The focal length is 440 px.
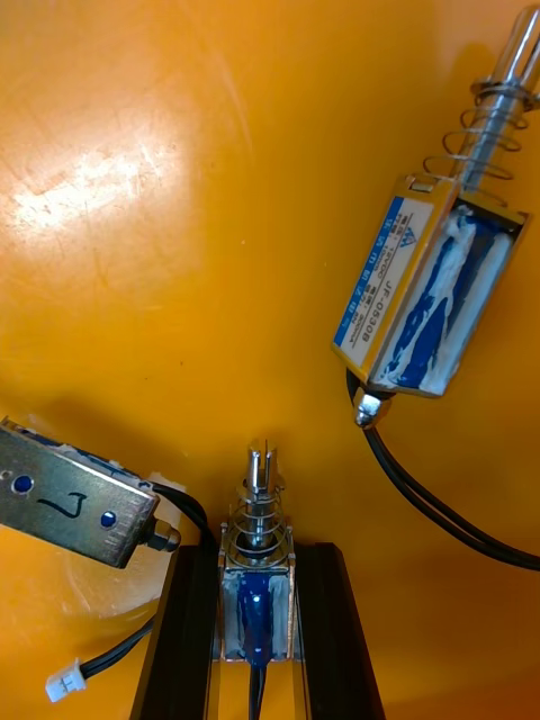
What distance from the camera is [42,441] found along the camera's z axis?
7.2 centimetres

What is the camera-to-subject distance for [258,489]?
86mm

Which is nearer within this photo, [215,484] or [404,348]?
[404,348]

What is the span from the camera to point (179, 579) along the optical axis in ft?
0.280

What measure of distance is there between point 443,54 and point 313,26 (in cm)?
2.0

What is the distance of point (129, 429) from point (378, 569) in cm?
6.7

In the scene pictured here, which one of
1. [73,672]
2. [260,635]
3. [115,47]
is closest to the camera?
[115,47]

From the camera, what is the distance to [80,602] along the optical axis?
0.105 metres

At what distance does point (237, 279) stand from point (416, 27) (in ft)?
0.150

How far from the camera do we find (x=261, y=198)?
7.2 cm

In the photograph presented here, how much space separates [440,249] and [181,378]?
49 millimetres

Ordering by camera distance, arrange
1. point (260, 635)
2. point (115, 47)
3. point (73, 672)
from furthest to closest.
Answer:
1. point (73, 672)
2. point (260, 635)
3. point (115, 47)

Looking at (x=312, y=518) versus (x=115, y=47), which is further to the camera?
(x=312, y=518)

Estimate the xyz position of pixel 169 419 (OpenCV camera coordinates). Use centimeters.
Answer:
(-1.8, 1.4, 8.6)

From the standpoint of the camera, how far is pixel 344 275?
77 mm

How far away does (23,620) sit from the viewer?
10.7 centimetres

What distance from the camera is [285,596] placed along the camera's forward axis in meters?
0.087

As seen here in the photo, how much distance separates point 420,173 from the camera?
6.4cm

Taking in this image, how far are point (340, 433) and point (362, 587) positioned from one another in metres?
0.045

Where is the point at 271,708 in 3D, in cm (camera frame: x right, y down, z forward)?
(0.3, 10.0, 12.2)

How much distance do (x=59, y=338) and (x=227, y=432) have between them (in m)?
0.036

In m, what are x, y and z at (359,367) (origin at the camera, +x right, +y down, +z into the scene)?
(0.015, 0.003, 0.068)
